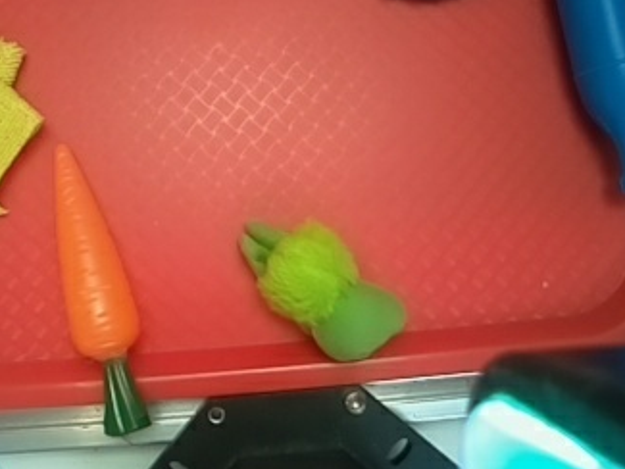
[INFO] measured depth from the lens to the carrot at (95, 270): 25.8 cm.
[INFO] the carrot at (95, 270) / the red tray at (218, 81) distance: 10.3 cm.
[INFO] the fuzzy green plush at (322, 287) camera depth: 25.8 cm.
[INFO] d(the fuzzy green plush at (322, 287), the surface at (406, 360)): 5.4 cm.
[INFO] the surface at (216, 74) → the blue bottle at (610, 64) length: 17.8 cm.
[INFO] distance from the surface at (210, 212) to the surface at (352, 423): 11.1 cm.
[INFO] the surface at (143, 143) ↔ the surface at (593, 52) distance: 20.9 cm.
